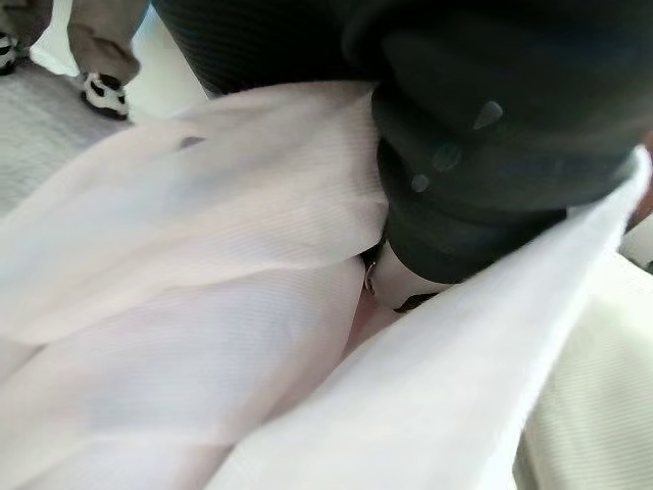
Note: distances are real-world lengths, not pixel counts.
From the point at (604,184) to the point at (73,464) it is 12.5 centimetres.
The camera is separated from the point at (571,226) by 7.2 centimetres.
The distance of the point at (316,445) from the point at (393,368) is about 2.4 centimetres.
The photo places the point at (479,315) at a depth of 7.2 centimetres.
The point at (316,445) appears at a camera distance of 7.0 centimetres.
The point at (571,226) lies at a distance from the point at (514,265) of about 1.5 centimetres.
